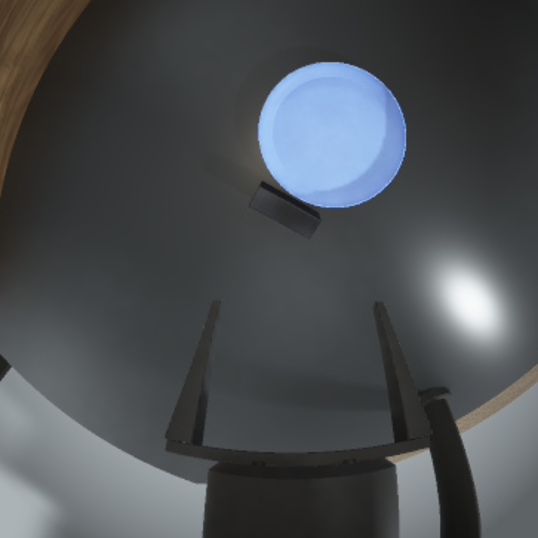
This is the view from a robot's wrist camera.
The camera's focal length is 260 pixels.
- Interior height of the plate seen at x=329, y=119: 1 cm
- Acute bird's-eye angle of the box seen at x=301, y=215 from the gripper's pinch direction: 29°
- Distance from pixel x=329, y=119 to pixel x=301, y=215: 9 cm
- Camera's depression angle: 60°
